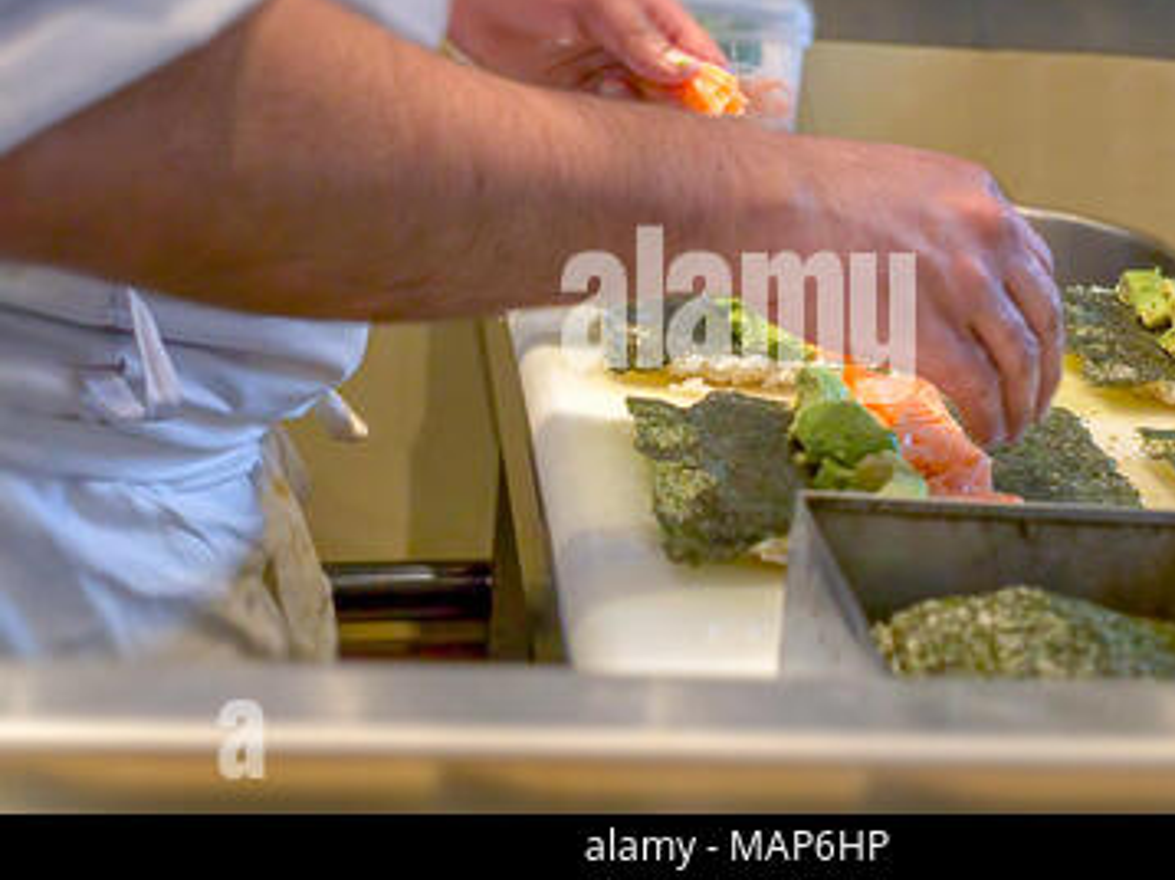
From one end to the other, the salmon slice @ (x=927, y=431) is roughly 0.09 m.
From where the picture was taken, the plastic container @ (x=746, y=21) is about 1.71 m away.
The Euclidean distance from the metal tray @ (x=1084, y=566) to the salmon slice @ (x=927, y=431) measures 0.24 m.
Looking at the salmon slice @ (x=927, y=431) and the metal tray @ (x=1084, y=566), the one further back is the salmon slice.
